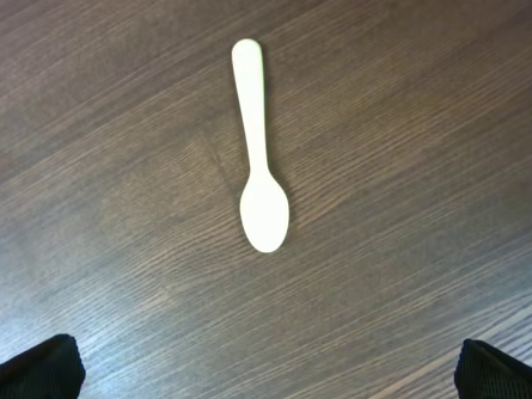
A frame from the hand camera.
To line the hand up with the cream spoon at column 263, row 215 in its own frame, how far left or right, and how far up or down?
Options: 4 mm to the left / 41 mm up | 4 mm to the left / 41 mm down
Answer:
4 mm to the left / 41 mm down
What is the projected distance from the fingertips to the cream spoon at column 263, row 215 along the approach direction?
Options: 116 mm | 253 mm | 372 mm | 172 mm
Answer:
172 mm
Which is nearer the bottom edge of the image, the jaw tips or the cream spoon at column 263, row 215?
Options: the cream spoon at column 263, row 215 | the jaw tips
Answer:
the jaw tips
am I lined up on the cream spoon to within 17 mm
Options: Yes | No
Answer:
No
